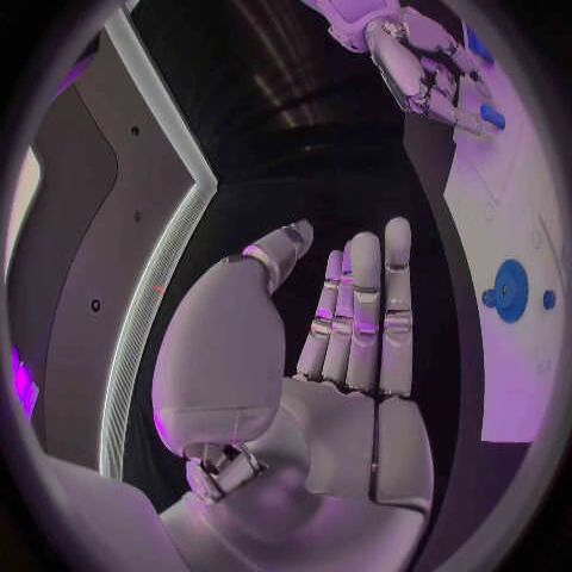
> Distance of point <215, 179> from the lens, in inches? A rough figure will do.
56 in
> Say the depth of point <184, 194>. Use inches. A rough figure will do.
48 in
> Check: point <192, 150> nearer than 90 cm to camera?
Nope
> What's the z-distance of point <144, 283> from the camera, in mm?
985 mm
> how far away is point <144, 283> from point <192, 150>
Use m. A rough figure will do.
1.10 m
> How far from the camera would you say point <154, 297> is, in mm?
1035 mm
